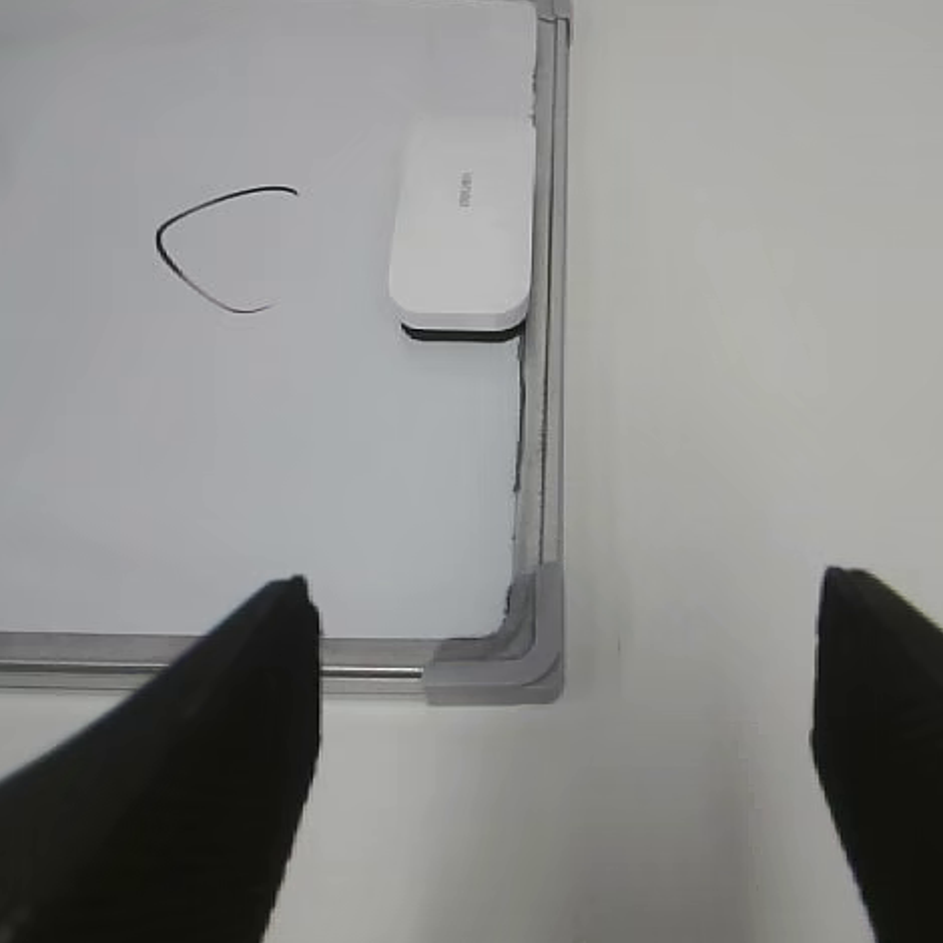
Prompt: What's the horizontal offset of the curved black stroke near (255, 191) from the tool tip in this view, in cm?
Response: left: 14.4 centimeters

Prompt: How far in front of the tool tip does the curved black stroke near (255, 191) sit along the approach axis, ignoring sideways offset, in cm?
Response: about 39.6 centimeters

